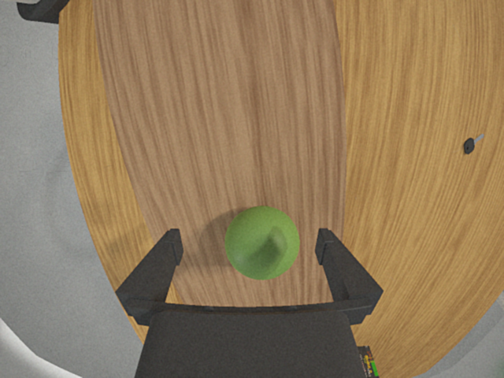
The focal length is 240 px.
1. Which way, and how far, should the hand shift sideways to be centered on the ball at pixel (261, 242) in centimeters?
1.0 cm right
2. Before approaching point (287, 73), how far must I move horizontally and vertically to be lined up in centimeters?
3.2 cm right, then 10.0 cm up
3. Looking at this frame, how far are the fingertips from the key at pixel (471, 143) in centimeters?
27.7 cm
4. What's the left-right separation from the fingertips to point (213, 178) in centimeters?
3.3 cm left
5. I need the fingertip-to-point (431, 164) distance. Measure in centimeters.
21.6 cm
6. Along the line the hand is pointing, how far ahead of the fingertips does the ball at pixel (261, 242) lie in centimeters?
2.4 cm
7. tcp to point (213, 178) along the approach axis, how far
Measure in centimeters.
8.5 cm
